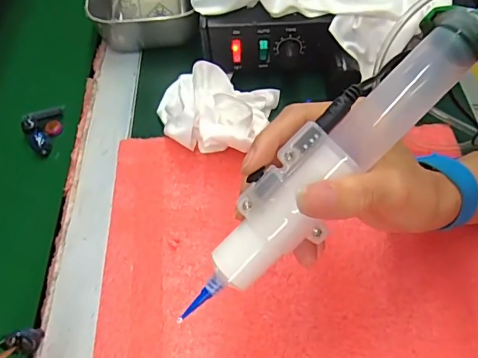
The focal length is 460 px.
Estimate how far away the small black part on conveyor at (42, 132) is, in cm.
37.5
